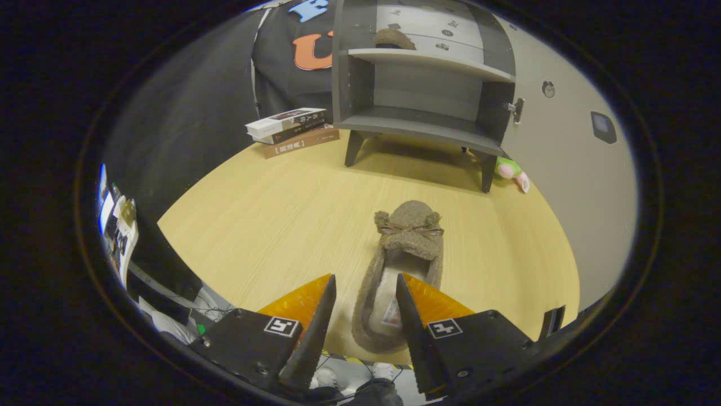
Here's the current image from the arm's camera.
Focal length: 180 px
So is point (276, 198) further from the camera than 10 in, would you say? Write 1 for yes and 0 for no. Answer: 1
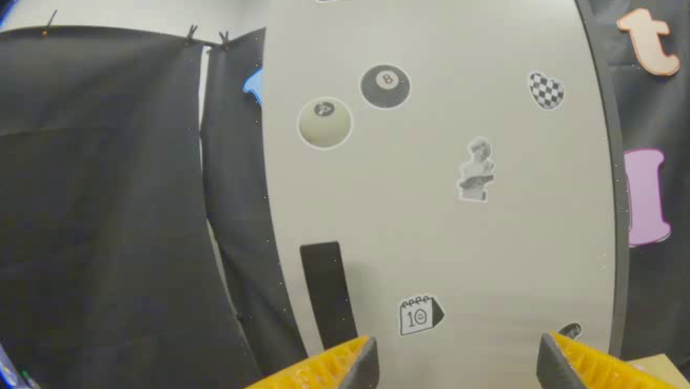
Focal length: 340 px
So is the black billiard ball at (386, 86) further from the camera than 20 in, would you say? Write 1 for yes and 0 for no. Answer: 0
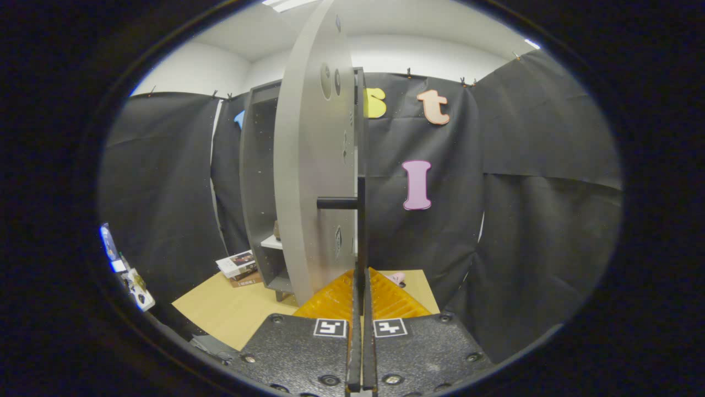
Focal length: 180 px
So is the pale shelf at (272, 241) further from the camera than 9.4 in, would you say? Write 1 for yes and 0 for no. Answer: 1
